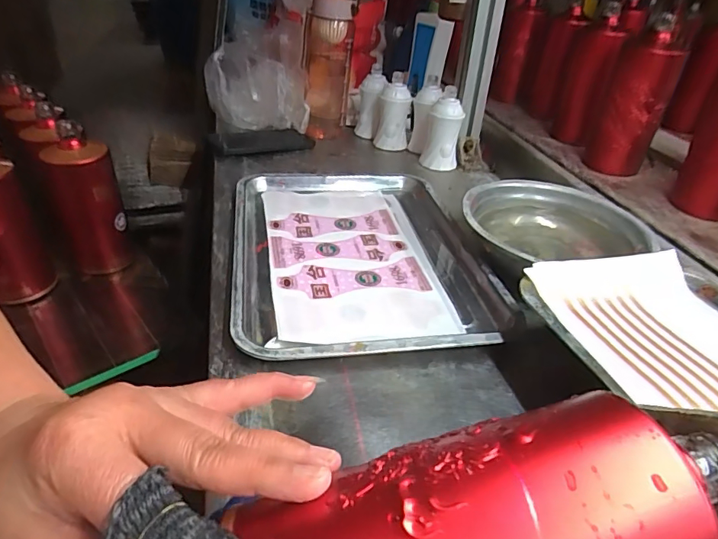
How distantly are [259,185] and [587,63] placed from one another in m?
0.607

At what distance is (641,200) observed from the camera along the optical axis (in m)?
0.646

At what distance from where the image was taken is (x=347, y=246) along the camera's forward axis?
0.537 meters

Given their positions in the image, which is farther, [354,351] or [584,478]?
[354,351]

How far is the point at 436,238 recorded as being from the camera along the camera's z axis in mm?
564

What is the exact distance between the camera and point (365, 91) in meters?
0.839

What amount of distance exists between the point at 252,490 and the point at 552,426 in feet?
0.400

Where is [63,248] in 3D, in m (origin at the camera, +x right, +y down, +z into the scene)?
(-0.415, -0.029, 0.670)

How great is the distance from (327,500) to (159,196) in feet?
6.832

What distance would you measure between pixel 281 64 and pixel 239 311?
56.9 cm

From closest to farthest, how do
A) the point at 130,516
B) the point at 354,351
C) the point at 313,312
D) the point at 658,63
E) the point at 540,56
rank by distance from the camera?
1. the point at 130,516
2. the point at 354,351
3. the point at 313,312
4. the point at 658,63
5. the point at 540,56

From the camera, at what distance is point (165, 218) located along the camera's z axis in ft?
5.515

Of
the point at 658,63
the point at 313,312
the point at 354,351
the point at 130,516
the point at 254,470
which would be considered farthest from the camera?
the point at 658,63

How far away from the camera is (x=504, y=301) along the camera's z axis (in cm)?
45.0

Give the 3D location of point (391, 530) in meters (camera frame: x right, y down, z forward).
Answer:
(0.011, 0.090, 0.164)

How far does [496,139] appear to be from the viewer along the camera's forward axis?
0.833 metres

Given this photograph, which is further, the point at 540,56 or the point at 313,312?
the point at 540,56

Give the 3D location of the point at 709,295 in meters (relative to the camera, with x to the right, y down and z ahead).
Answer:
(0.322, 0.023, 0.436)

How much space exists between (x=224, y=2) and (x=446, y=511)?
3.129ft

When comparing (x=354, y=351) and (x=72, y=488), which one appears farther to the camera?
(x=354, y=351)

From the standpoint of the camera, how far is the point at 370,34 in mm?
1012

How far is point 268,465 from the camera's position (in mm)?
183

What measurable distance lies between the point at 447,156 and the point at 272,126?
0.989ft
